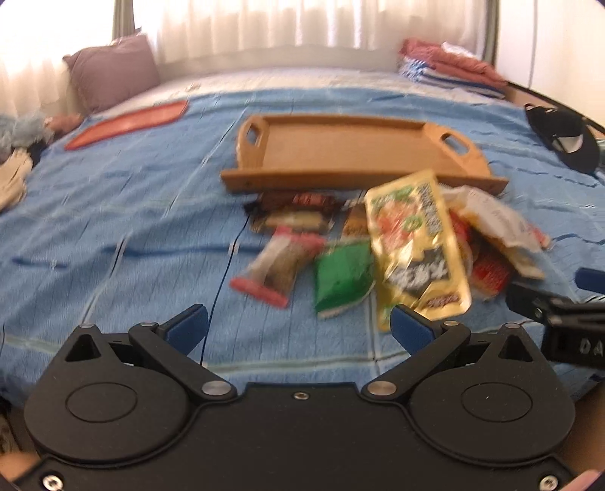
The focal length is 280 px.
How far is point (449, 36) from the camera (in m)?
1.29
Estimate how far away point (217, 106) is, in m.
0.65
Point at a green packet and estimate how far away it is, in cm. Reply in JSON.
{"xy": [345, 264], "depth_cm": 19.8}
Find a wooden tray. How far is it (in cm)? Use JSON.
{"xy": [314, 150], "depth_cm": 39.3}
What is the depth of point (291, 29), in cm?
131.4
